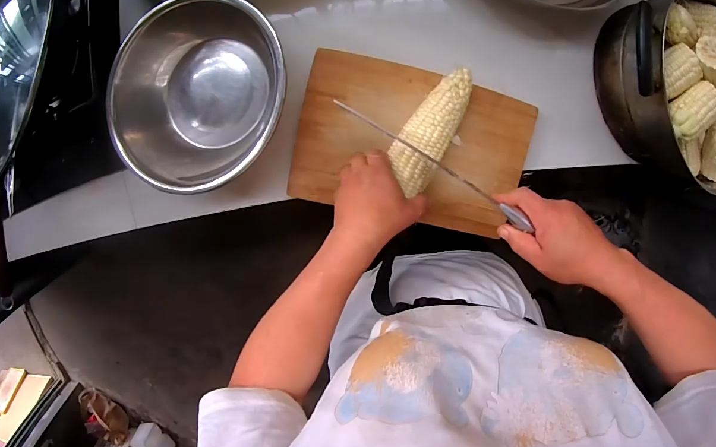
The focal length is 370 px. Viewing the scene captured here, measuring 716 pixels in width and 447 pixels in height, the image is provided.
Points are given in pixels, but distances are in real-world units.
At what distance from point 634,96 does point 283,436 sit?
1.819 ft

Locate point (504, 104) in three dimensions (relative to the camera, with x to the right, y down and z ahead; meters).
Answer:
(0.193, -0.163, 0.440)

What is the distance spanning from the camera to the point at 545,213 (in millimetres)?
302

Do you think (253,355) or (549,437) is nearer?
(549,437)

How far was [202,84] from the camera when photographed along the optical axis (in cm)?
45.6

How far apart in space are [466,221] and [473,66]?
22.1cm

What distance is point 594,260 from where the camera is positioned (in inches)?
10.96

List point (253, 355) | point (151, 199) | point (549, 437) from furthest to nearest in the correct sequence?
1. point (151, 199)
2. point (253, 355)
3. point (549, 437)

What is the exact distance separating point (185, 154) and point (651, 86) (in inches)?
22.05

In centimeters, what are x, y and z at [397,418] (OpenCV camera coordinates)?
(2.4, 12.3, 20.6)

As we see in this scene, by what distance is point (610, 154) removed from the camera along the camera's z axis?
0.462m

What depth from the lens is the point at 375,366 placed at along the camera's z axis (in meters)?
0.252

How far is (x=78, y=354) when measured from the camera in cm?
165.4

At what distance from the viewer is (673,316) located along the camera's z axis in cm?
22.5

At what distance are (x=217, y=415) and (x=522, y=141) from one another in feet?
1.594

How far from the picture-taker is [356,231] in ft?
1.186

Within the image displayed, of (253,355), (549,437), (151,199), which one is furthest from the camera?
(151,199)

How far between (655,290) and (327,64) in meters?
0.434

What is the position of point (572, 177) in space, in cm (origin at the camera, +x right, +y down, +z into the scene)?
(82.5, -19.3, 122.7)

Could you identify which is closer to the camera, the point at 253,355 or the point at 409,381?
the point at 409,381

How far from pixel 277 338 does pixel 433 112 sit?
0.296 meters

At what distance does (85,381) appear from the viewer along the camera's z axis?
5.434 feet
